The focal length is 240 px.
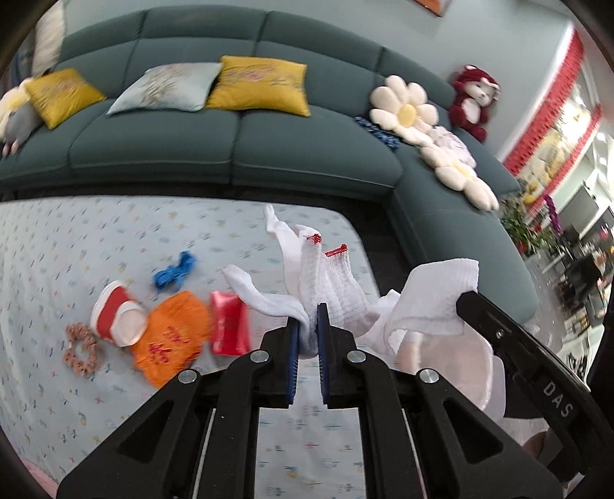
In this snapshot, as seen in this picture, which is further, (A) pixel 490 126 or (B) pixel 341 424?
(A) pixel 490 126

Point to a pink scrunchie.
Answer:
(81, 349)

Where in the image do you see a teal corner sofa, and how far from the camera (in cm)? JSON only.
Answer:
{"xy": [230, 146], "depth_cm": 72.2}

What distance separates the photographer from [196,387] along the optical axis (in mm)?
61

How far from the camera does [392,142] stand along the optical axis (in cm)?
103.8

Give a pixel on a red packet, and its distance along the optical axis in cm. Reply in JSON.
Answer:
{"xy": [228, 323], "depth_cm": 28.7}

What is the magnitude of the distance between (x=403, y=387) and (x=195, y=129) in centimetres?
86.7

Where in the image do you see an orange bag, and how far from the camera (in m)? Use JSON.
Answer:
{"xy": [173, 338], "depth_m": 0.251}

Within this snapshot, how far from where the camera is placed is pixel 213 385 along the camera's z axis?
2.72 inches

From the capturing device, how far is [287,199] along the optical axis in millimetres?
1133

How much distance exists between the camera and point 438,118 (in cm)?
128.5

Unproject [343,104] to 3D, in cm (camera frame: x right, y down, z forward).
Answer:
(19.4, -79.9, 111.8)

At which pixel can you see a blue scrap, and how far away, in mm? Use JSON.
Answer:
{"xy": [175, 271], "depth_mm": 309}

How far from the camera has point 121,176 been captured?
2.083 ft

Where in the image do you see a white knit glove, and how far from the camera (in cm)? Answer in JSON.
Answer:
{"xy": [334, 276], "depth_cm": 13.9}

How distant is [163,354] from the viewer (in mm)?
231

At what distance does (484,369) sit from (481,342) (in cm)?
6.4

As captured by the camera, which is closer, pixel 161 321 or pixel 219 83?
pixel 161 321

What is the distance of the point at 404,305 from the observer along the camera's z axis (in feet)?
0.50

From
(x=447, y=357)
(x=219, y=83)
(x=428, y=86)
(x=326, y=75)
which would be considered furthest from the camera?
(x=428, y=86)

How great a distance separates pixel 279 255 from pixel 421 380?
357mm

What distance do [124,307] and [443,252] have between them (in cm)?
84.1

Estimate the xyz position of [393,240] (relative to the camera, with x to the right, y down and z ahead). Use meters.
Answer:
(0.466, -0.051, 1.231)
